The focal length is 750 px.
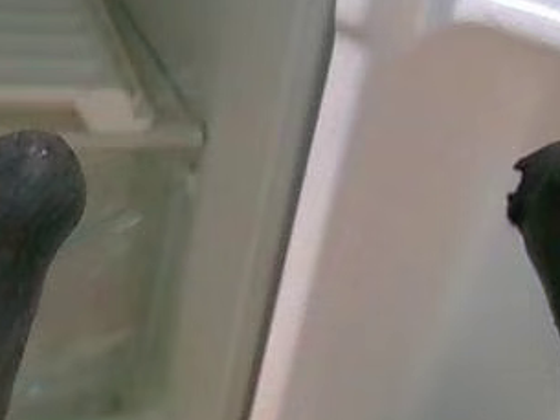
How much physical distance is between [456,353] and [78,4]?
0.30 m

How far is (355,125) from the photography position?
0.614 ft

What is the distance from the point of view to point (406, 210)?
207mm

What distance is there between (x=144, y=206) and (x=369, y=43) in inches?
11.34

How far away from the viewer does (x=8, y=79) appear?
14.21 inches

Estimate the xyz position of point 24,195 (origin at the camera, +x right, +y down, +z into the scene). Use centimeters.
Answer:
(-2.8, -0.2, 8.2)

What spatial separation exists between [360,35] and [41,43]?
25.2 cm

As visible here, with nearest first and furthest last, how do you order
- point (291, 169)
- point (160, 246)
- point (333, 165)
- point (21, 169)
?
1. point (21, 169)
2. point (333, 165)
3. point (291, 169)
4. point (160, 246)

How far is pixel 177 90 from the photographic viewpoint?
401 mm

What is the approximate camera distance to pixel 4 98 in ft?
1.20

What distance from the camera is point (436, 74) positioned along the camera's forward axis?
0.594 ft

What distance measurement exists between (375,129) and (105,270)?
30.9cm

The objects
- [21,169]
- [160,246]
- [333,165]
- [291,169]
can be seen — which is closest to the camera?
[21,169]

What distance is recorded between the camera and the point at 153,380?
0.53m

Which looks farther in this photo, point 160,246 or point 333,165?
point 160,246

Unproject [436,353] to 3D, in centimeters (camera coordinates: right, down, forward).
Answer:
(4.9, 4.5, 24.4)

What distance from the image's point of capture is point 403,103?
0.18 metres

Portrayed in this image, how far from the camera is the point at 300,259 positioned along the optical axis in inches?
8.59

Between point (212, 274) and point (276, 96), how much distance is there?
0.14 metres

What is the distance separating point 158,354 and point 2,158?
0.45 metres

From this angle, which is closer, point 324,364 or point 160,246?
point 324,364

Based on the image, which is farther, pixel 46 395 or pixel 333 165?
pixel 46 395

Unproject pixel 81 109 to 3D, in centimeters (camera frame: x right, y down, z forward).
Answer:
(-10.5, -5.3, 38.4)
